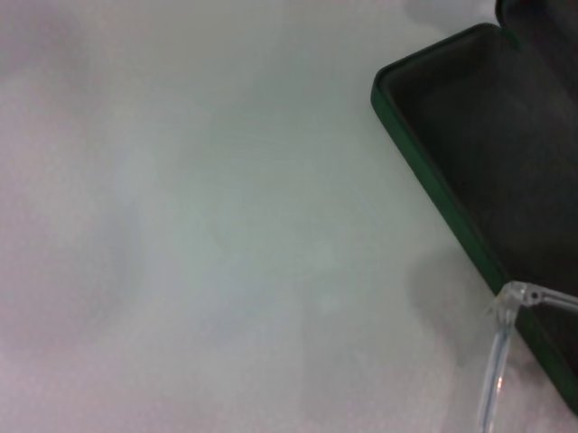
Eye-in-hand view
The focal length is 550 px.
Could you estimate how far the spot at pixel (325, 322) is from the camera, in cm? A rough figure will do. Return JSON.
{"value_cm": 22}
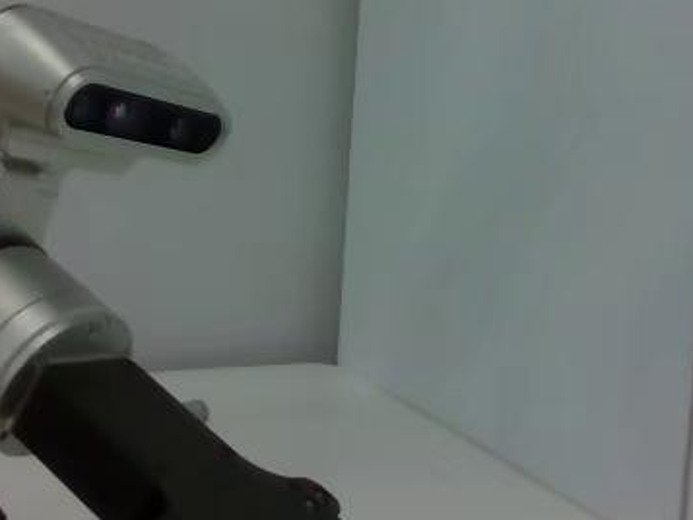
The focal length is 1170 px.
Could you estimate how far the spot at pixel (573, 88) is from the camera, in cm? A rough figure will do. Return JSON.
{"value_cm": 70}
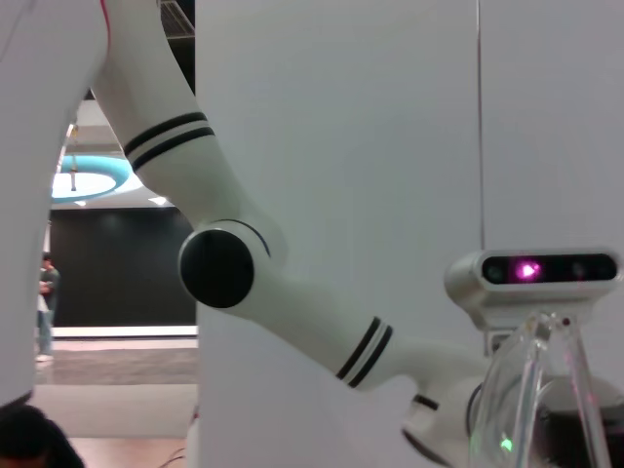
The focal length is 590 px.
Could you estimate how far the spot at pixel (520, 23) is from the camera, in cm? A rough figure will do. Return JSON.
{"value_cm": 76}
